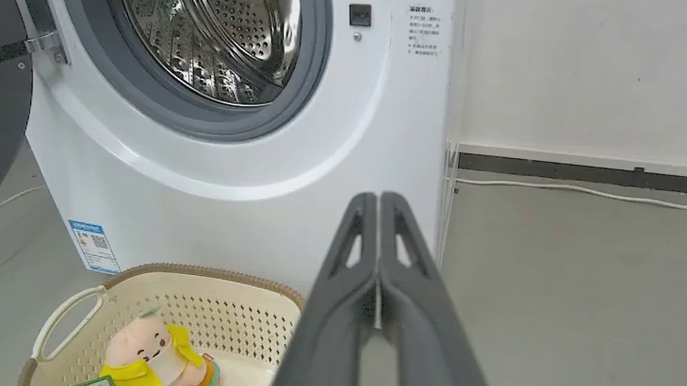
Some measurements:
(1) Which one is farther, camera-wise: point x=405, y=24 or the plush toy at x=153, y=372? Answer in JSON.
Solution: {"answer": "plush toy at x=153, y=372"}
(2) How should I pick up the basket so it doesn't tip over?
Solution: Hold it by the handles on both sides and keep it level as you lift.
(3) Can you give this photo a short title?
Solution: Laundry corner from a gripper's view
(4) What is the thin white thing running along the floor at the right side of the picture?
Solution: It looks like a white cable lying along the base of the wall.
